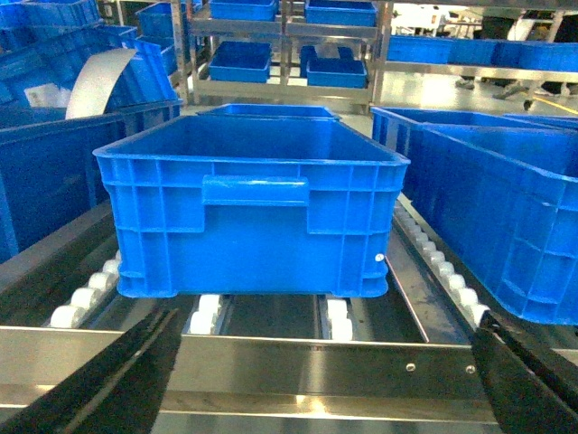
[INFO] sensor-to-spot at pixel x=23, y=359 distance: 13 in.
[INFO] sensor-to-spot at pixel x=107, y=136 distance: 27 in.
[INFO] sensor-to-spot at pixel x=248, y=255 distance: 16 in.
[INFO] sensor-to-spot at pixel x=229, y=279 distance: 16 in.
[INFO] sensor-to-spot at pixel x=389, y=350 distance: 13 in.
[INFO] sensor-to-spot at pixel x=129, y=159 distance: 13 in.
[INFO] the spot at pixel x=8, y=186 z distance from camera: 17 in.
